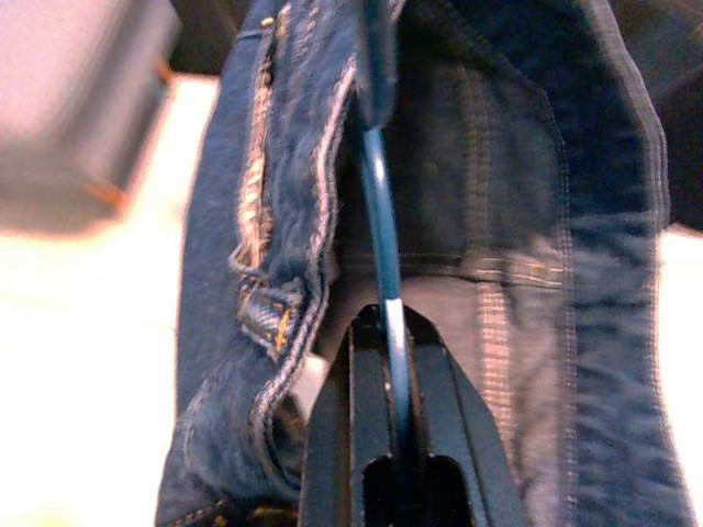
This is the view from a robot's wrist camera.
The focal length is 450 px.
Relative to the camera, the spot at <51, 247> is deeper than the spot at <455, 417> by 0.829 metres.
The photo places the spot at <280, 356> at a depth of 0.096 metres.
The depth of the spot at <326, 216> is 0.098 metres.
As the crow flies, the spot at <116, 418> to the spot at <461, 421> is 0.864 metres.
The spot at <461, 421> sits 0.071 metres from the camera.
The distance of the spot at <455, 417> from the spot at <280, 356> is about 0.040 metres.
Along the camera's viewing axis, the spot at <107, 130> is 0.824 metres out.
